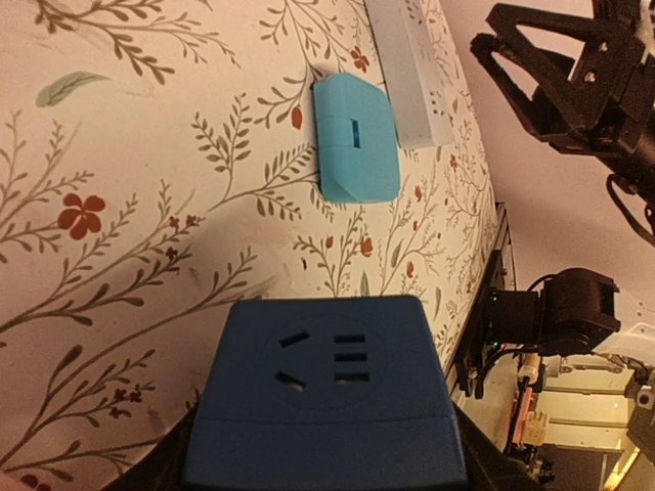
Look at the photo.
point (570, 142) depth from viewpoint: 0.176 metres
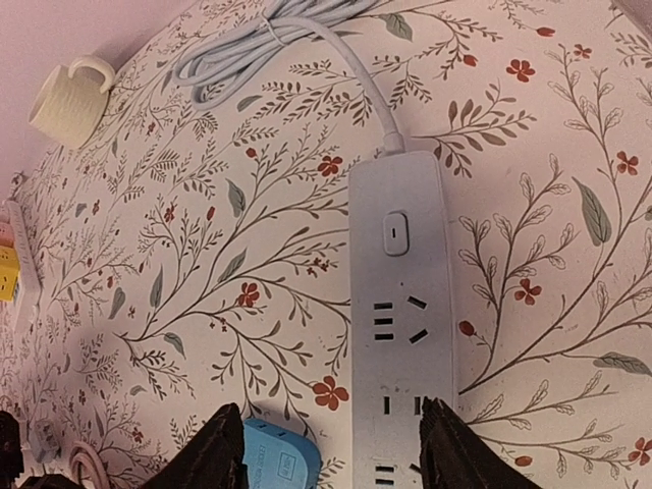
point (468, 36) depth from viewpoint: 0.180 metres
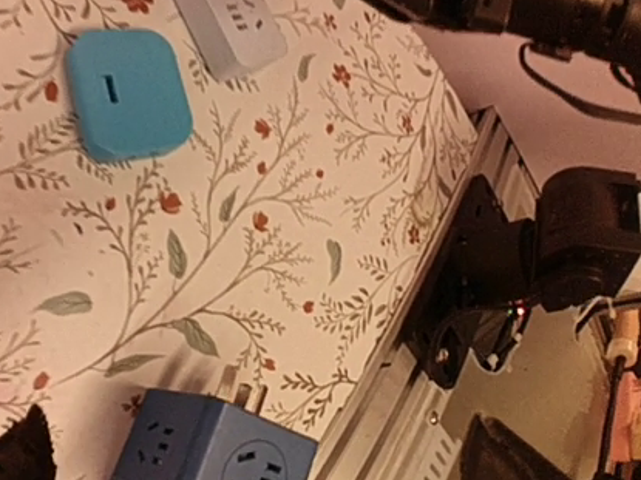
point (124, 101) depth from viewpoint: 0.224 metres
